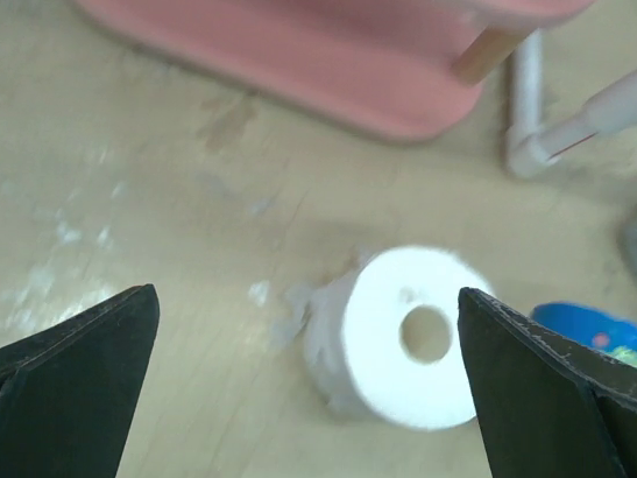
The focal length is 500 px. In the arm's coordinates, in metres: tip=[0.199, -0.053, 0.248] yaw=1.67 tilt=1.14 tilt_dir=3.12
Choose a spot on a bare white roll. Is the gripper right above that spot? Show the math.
Bare white roll: pixel (370, 378)
Spot straight below the gripper: (238, 333)
Gap right in the image: about 0.070 m
Gap up in the image: about -0.029 m
Image right, in the arm's axes = (cos(yaw), sin(yaw)) = (cos(1.67), sin(1.67)) = (-0.099, 0.995)
Image up, in the arm's axes = (-sin(yaw), cos(yaw)) = (-0.995, -0.099)
Move = gap right * image right + gap up * image up = 0.070 * (-0.099, 0.995) + (-0.029) * (-0.995, -0.099) = (0.022, 0.073) m
New position = tip + move = (0.199, -0.053) + (0.022, 0.073) = (0.221, 0.020) m
Distance to move = sqrt(0.022^2 + 0.073^2) = 0.076 m
Lined up (within 0.02 m)? 0.076 >= 0.02, so no
